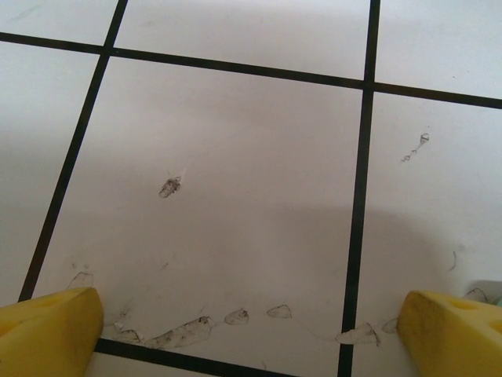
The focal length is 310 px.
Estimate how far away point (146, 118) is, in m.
0.110
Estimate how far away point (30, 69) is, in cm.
11.7
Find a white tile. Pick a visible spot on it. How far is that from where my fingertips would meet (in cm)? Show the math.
Where the fingertips would meet: pixel (254, 303), depth ≈ 9.4 cm
White tile: pixel (307, 35), depth ≈ 11.8 cm
Forward = object depth - fingertip depth = 11.8 - 9.4 = 2.4 cm
Right of the fingertips ≈ 2.1 cm
Down from the fingertips ≈ -9.3 cm
Total distance = √(forward² + right² + down²) = √(2.4² + 2.1² + (-9.3)²) = 9.8 cm
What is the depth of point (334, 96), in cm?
11.1
